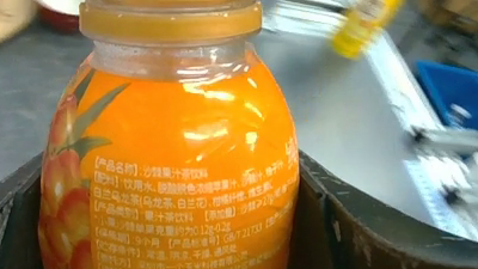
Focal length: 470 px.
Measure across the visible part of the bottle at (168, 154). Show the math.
Real size ~ 5.5 cm
Endpoints: (44, 154), (296, 156)
Apparent size = sqrt((296 - 44)**2 + (156 - 154)**2) = 252 px
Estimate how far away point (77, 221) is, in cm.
9.4
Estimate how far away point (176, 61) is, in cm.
9.3
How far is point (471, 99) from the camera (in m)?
1.711
